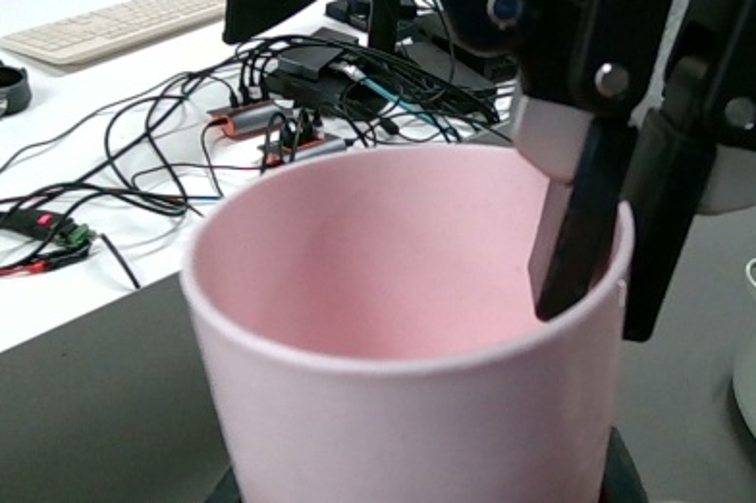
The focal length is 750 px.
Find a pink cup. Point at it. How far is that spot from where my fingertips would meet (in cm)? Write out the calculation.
Where the fingertips would meet: pixel (439, 492), depth: about 16.4 cm
Pink cup: pixel (417, 424), depth: about 8.4 cm
Ahead = object depth - fingertip depth = 8.4 - 16.4 = -8.0 cm
Right of the fingertips: about 0.3 cm
Down from the fingertips: about -3.8 cm
Distance = sqrt(ahead^2 + right^2 + down^2) = sqrt((-8.0)^2 + 0.3^2 + (-3.8)^2) = 8.9 cm
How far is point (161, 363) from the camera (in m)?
0.642
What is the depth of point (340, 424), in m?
0.086
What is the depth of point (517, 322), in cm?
14.7
